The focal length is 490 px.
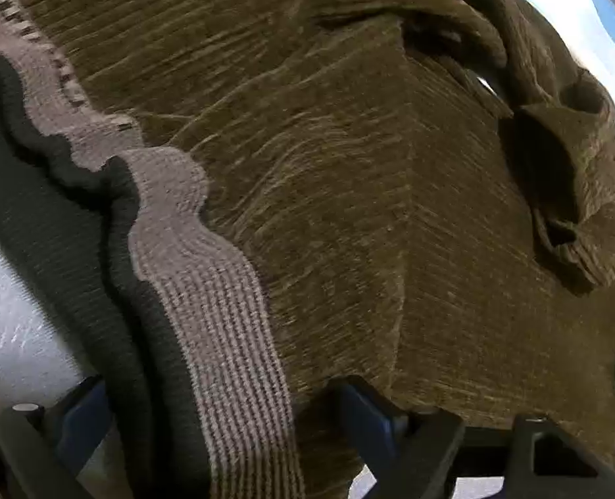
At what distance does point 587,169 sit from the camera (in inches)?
12.85

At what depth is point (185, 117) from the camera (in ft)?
0.607

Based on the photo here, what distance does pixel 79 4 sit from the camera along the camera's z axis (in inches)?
6.42

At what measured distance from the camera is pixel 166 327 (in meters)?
0.124

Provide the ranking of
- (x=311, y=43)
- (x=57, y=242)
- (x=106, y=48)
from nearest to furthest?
(x=57, y=242), (x=106, y=48), (x=311, y=43)

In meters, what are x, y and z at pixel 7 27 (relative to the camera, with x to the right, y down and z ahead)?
(-0.106, -0.084, 0.142)

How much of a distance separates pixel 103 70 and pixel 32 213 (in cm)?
6.4

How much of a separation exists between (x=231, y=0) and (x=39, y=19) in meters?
0.085

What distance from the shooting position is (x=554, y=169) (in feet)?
1.112

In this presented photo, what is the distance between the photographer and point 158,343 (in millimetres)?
124

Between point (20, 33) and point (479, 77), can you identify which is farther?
point (479, 77)

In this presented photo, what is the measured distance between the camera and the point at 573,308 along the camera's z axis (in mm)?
366

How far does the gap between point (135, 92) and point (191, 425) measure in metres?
0.126

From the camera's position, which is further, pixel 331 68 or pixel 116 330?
pixel 331 68

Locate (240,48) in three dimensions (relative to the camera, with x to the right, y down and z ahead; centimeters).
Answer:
(-2.7, -8.9, 20.2)

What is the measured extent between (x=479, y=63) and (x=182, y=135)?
0.253 m

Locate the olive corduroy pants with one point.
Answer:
[276,89]

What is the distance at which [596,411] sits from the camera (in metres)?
0.367
